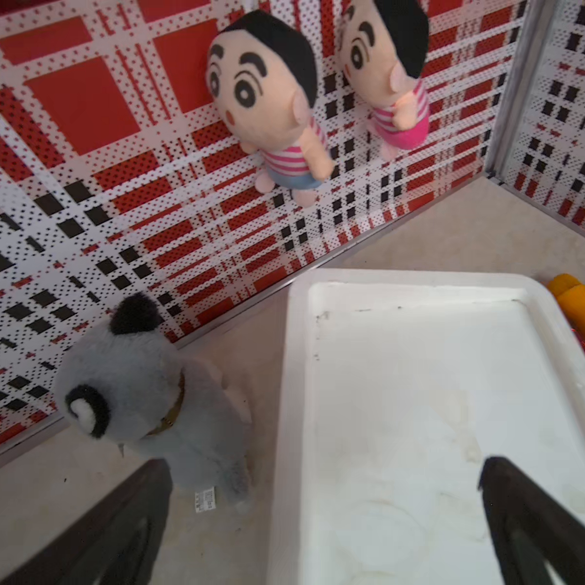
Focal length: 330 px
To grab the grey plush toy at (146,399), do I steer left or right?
left
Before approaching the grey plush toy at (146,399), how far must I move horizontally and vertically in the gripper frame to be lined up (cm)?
left 17.4, down 14.5
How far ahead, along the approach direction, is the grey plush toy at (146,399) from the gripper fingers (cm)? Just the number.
17.7
